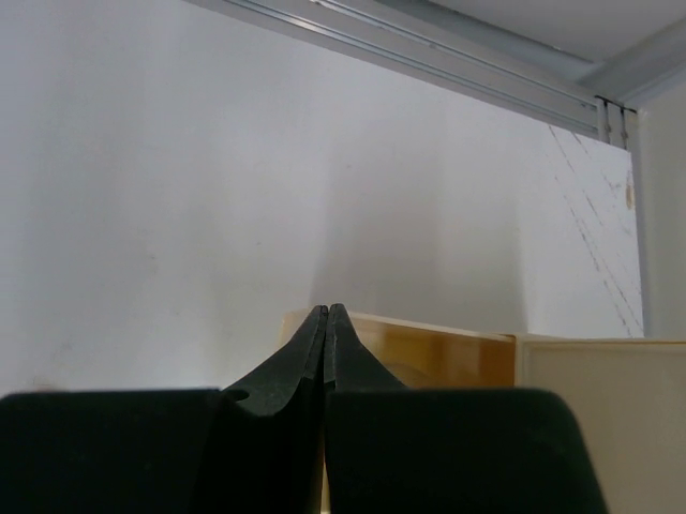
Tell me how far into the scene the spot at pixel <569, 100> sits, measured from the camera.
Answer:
49.1 centimeters
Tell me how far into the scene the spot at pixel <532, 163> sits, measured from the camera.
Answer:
42.6 centimeters
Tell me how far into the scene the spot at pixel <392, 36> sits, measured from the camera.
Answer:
40.8 centimeters
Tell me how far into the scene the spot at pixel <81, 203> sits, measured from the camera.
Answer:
27.0 centimeters
